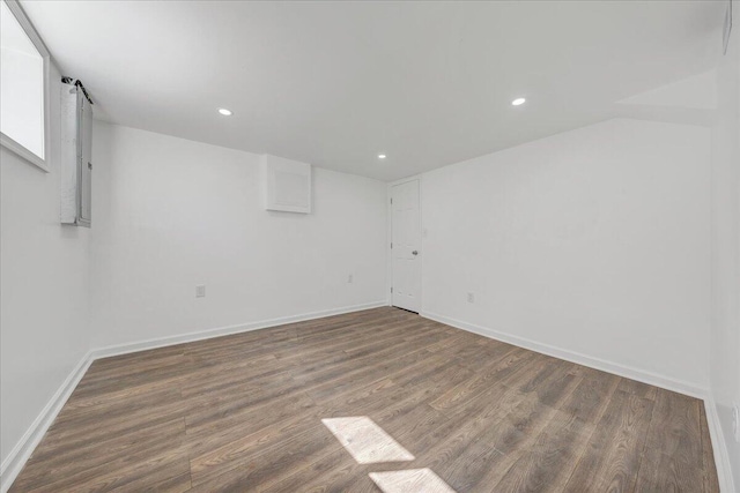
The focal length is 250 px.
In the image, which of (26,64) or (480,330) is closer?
(26,64)

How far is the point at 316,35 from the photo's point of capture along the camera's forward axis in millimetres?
1403

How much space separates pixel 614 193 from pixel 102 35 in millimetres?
3809

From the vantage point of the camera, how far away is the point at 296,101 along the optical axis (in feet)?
6.70

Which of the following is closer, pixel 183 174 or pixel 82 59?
pixel 82 59

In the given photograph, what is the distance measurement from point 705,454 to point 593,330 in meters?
1.05

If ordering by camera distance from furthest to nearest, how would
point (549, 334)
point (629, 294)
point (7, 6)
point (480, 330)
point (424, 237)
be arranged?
point (424, 237) > point (480, 330) > point (549, 334) > point (629, 294) > point (7, 6)

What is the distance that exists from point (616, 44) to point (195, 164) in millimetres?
3726

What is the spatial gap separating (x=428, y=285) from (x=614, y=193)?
7.67 ft

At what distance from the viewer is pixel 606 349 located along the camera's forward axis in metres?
2.24

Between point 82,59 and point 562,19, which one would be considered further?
point 82,59

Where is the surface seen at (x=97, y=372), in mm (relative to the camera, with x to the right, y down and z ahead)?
(-2323, 1075, 2156)

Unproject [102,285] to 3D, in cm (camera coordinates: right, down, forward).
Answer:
(-262, 38, 247)

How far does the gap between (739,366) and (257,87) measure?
2.99 metres

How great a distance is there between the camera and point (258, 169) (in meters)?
3.35

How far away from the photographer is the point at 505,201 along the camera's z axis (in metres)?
2.99

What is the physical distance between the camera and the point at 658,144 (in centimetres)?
201

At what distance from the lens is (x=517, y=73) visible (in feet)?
5.54

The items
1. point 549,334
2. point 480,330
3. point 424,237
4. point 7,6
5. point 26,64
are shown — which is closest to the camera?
point 7,6

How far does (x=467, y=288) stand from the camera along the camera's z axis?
3.37 metres

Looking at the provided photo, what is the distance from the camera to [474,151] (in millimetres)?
3107

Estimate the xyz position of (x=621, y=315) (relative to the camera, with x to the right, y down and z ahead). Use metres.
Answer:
(2.16, 0.60, 2.17)

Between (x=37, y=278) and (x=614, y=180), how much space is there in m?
4.20
